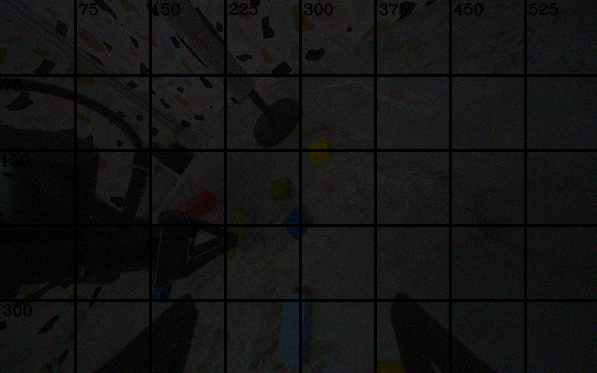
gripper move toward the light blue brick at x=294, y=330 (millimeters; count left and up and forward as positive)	[-3, -138, 70]
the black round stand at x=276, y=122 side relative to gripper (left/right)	left
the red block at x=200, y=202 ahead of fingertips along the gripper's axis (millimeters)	307
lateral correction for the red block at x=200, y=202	left
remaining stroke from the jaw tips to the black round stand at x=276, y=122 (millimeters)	363
